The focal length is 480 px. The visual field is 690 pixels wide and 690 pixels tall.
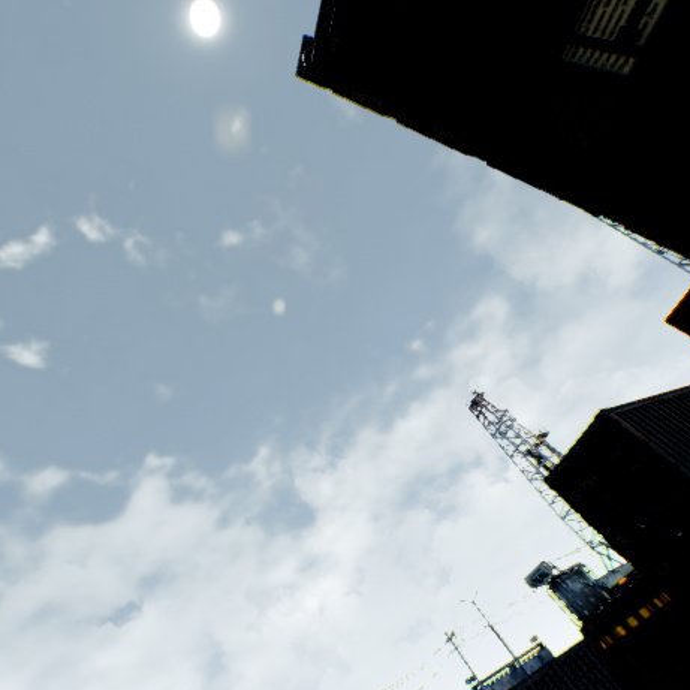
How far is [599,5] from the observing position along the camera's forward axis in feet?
6.61

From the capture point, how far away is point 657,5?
186cm

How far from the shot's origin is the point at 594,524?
40.1ft

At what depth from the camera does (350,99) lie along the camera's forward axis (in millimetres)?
3117

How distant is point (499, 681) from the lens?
46.7 metres

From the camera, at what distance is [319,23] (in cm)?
344

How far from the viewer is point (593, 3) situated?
2.03 metres

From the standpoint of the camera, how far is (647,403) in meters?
13.0
